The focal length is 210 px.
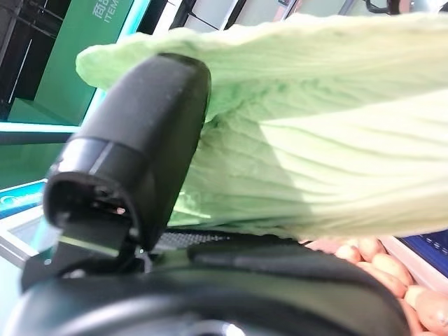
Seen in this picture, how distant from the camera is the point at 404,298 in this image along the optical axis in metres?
0.38

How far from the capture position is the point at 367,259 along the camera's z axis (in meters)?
0.52
